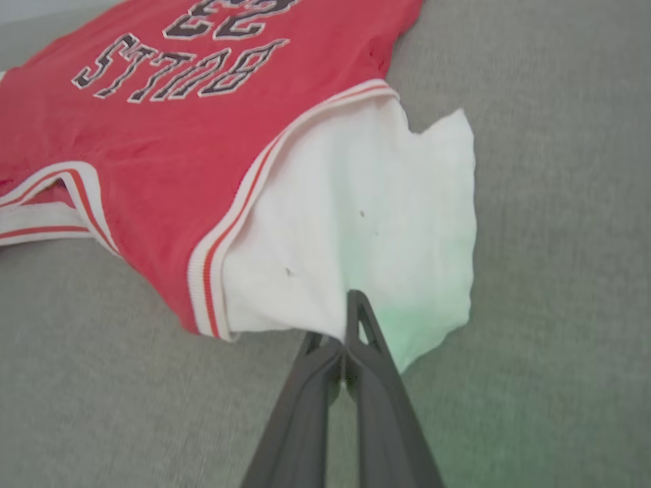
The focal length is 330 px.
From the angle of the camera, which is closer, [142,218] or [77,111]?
[142,218]

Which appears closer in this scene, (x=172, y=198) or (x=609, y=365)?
(x=609, y=365)

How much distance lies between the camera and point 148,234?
0.178 meters

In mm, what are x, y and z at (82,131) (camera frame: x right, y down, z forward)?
(-183, -85, 252)

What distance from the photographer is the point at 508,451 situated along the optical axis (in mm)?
139

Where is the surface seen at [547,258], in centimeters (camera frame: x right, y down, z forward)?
(11.0, 0.7, 16.2)

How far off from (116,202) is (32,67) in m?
0.247

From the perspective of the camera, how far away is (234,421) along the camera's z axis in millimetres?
165

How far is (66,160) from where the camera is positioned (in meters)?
0.230

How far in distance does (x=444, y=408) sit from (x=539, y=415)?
0.040 m

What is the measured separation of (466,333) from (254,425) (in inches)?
4.40

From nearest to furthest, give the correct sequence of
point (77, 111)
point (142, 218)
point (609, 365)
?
point (609, 365) → point (142, 218) → point (77, 111)

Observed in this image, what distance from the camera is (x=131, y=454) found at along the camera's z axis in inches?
6.71

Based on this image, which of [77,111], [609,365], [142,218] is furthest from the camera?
[77,111]

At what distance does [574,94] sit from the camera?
20.6 centimetres

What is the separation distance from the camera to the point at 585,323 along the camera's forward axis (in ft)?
0.484

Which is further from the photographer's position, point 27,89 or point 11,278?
point 27,89

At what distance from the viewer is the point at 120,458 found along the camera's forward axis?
0.171 meters

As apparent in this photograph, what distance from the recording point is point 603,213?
0.549 ft

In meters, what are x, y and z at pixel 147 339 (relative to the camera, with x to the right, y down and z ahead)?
(-0.098, 0.053, 0.187)

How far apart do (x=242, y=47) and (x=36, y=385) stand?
0.901ft

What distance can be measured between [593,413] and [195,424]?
182 mm

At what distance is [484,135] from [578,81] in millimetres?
81
